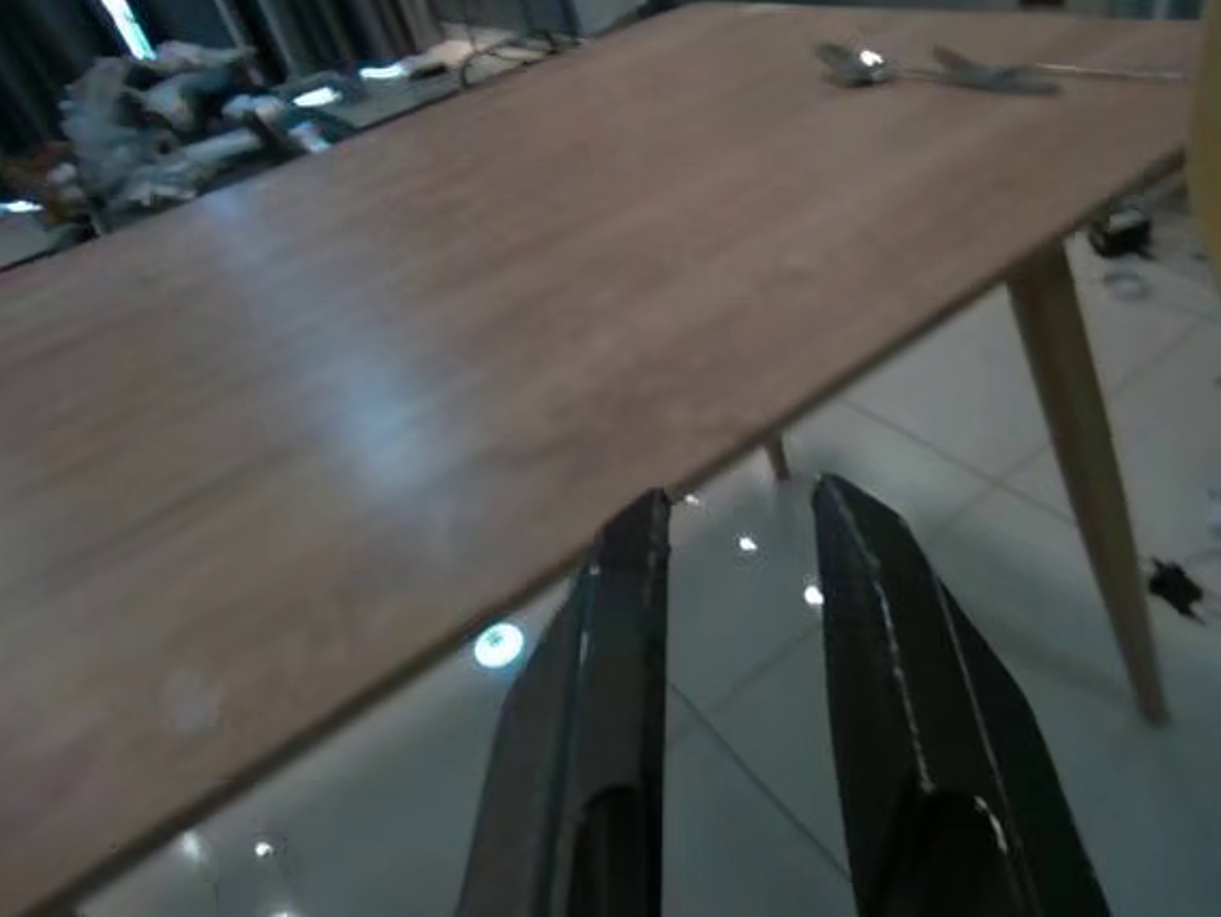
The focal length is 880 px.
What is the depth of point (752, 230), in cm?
44.3
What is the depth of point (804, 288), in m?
0.387
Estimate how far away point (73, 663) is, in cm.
30.2
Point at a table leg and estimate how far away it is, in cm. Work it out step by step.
Location: (1082, 468)
Opposite edges: (1068, 495), (1123, 480)
Size in the image = √((1123 - 1068)² + (495 - 480)²) = 57 px
Real size ≈ 4.2 cm
Distance = focal length · real size / size in the image = 880 · 4.2 / 57 = 64.8 cm
